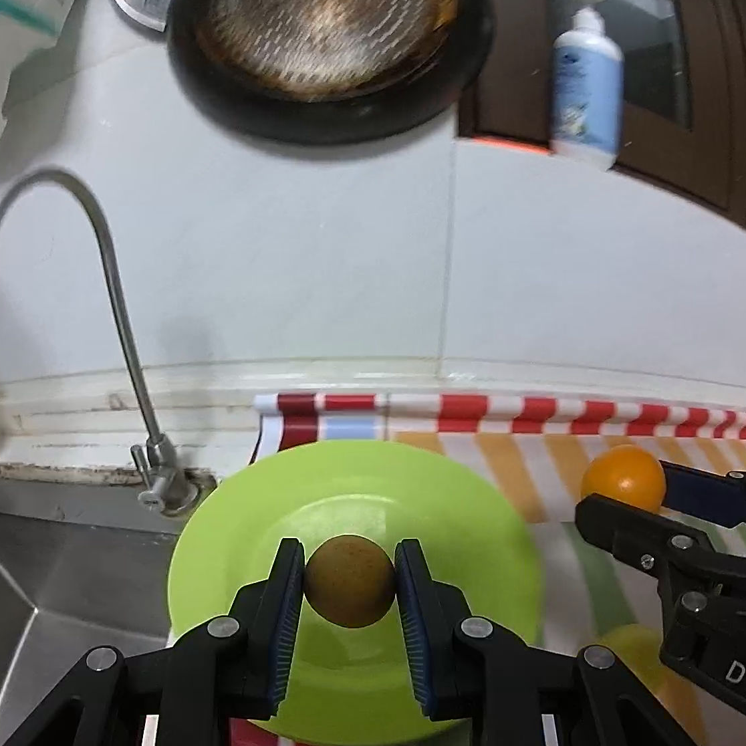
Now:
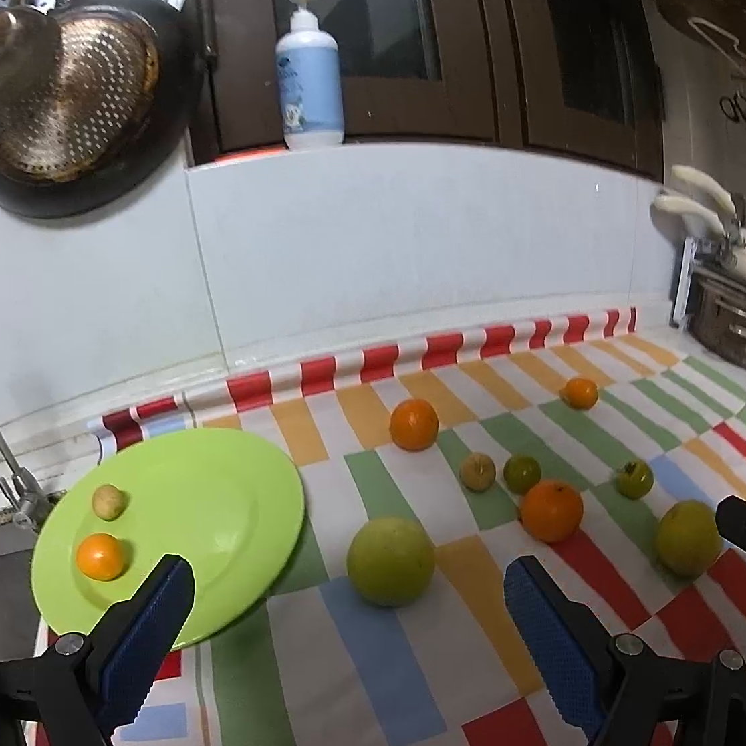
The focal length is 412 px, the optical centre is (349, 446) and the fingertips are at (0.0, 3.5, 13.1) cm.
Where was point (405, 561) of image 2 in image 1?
[655, 674]
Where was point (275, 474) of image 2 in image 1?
[496, 525]
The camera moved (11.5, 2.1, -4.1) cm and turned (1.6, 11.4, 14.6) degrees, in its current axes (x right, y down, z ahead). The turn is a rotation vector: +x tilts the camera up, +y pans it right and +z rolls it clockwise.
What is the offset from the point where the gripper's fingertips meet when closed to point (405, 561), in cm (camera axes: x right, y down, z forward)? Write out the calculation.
Match in image 1: (655, 674)
Lens distortion: too large to triangulate
Estimated depth ≈ 20.5 cm
Right of the camera ≈ 2.9 cm
Down from the camera ≈ 5.9 cm
Offset = (right, down, depth) - fingertips = (2.9, 5.9, 20.5) - (0.0, 3.5, 13.1) = (2.9, 2.4, 7.4) cm
Between the fingers? no
